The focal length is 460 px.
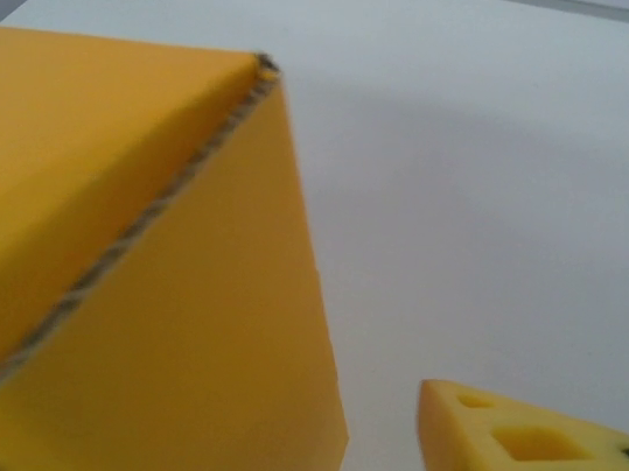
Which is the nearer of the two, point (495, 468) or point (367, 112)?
point (495, 468)

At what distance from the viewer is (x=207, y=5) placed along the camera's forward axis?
43.2cm

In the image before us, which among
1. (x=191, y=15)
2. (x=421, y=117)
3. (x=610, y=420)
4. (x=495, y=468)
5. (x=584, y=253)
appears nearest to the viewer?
(x=495, y=468)

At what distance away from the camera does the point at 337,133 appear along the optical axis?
0.320 meters

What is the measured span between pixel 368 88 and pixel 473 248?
0.491ft

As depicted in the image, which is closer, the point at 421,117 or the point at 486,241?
the point at 486,241

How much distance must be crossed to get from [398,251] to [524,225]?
0.073m

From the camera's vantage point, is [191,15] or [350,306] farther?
[191,15]

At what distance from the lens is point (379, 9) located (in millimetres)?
382

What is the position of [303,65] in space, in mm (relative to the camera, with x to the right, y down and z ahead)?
(-8, -136, 363)

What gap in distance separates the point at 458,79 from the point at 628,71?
110mm

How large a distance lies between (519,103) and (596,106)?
0.046 meters

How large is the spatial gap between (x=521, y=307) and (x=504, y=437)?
184mm

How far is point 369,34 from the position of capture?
368 millimetres

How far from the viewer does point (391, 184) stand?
290 millimetres

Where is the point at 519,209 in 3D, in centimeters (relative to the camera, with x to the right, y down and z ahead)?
(12.0, -1.5, 26.6)

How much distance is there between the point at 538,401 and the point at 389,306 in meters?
0.084

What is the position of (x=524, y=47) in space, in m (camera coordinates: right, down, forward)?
(0.154, -0.138, 0.331)

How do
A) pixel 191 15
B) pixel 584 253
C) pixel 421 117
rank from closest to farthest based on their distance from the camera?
pixel 584 253, pixel 421 117, pixel 191 15

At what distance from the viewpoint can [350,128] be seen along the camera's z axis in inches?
12.59

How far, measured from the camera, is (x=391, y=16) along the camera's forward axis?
37.5 centimetres

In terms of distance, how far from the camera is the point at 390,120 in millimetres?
317

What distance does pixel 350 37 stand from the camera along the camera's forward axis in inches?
14.57
